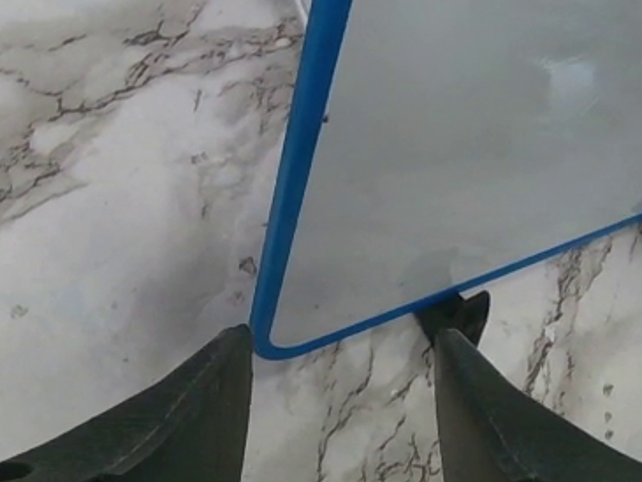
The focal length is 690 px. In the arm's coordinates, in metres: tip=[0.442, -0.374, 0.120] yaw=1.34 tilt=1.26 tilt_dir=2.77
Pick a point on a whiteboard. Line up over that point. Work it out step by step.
Whiteboard: at (576, 29)
Going straight down, the gripper lands at: (234, 404)
Gap right in the picture ≈ 0.044 m
Gap up in the picture ≈ 0.074 m
Picture right, in the arm's axes = (cos(yaw), sin(yaw)) = (cos(1.34), sin(1.34)) = (0.229, 0.973)
Picture up, in the arm's axes = (-sin(yaw), cos(yaw)) = (-0.973, 0.229)
Move = gap right * picture right + gap up * picture up = 0.044 * (0.229, 0.973) + 0.074 * (-0.973, 0.229) = (-0.062, 0.060) m
Target = tip + move = (0.442, -0.374) + (-0.062, 0.060) = (0.380, -0.314) m
Length of the move = sqrt((-0.062)^2 + 0.060^2) = 0.086 m
Already lined up (within 0.02 m)? 0.086 >= 0.02, so no
